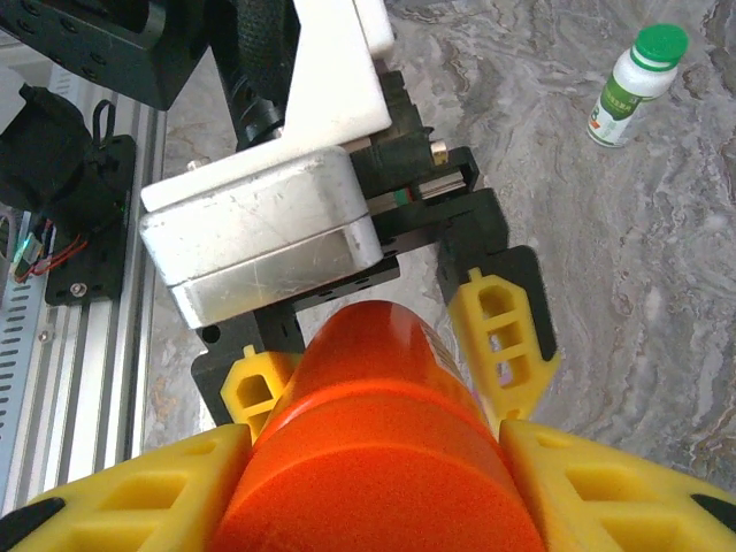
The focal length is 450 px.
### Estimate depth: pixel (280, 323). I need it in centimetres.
I'd say 16.7 centimetres.

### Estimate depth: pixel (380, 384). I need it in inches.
3.1 inches or so.

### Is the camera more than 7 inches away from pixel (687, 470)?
yes

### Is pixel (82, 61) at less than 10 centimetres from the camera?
no

